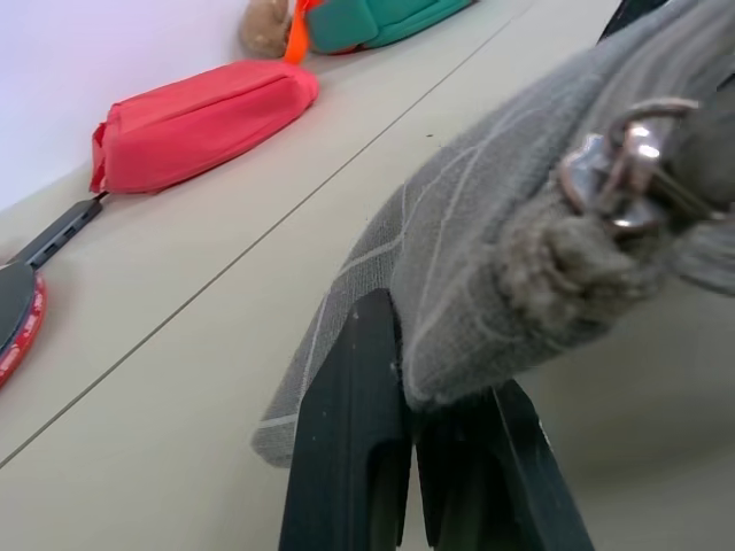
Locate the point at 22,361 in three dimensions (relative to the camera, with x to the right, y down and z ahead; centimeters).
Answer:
(-19.3, 4.8, 25.2)

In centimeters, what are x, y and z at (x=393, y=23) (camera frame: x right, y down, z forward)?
(3.1, -27.7, 48.8)

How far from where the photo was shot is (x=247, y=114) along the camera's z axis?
39.9 centimetres

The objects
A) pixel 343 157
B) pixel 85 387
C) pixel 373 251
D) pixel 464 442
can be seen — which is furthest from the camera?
pixel 343 157

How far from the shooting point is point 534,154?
6.4 cm

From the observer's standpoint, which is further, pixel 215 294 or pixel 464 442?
pixel 215 294

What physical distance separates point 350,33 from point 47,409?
46.1cm

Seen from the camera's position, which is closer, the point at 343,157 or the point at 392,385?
the point at 392,385

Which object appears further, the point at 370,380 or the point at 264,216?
the point at 264,216

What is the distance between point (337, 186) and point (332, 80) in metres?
0.239

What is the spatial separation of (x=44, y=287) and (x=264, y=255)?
163mm

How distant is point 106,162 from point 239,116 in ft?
0.403

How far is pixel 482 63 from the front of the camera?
0.377 meters

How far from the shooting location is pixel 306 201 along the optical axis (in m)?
0.285

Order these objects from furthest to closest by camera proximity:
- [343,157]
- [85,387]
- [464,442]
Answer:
[343,157] > [85,387] > [464,442]

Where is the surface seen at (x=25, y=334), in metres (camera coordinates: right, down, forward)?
(-0.193, 0.033, 0.255)

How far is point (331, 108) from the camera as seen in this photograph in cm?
40.6

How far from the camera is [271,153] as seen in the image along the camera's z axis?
375mm

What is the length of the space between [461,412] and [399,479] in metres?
0.012

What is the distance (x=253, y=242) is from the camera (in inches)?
10.58

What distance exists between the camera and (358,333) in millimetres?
71

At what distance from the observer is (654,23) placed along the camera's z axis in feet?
0.216

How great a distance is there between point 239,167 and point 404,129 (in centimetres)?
14.6
